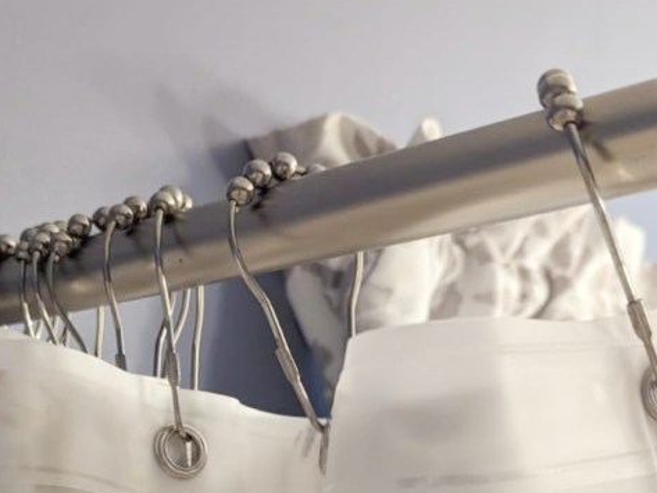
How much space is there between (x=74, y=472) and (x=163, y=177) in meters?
0.41

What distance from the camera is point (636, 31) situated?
1.49 meters

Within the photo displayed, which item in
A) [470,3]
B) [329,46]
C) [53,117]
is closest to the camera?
[53,117]

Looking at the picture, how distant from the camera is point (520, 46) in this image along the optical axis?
1.26 metres

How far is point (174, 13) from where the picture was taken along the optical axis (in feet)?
2.85

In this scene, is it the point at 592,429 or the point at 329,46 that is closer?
the point at 592,429

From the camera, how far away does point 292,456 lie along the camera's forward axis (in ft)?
1.58

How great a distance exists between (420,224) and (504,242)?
1.64 feet

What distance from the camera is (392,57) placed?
3.52 feet

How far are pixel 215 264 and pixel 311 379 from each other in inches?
15.8

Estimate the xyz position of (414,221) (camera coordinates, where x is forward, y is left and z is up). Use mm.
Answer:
(442, -30, 9)

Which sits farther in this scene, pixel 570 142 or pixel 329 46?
pixel 329 46

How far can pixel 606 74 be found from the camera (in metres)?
1.41

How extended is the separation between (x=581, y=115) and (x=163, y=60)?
0.49 m

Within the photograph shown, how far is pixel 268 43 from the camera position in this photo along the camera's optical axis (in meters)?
0.95

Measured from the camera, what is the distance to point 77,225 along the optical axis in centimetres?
51

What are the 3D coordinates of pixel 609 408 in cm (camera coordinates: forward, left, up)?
(39, -9, -5)

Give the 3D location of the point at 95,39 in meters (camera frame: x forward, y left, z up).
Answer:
(0.80, 0.15, 0.14)

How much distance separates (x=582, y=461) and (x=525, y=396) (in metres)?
0.03

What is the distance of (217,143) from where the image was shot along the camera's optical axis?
0.87 meters

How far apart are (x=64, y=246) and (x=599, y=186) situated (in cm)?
22

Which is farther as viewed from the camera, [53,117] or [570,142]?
[53,117]

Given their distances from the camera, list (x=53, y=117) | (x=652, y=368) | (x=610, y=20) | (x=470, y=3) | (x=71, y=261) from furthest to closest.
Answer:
1. (x=610, y=20)
2. (x=470, y=3)
3. (x=53, y=117)
4. (x=71, y=261)
5. (x=652, y=368)
